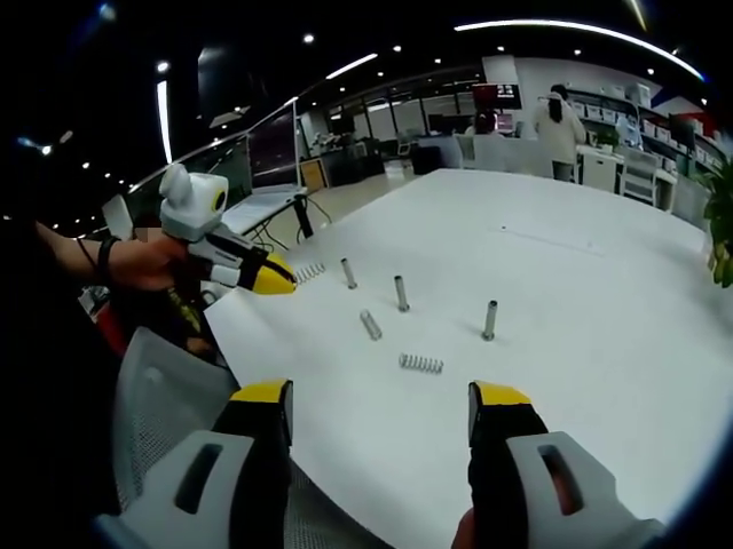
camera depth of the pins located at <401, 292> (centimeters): 34.1
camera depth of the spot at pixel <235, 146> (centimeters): 463.8
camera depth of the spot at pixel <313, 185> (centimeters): 491.8
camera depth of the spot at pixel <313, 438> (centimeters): 22.0
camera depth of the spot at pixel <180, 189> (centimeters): 16.8
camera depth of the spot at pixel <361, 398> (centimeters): 25.5
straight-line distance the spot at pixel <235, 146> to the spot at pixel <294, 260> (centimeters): 615.1
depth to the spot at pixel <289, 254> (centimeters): 62.9
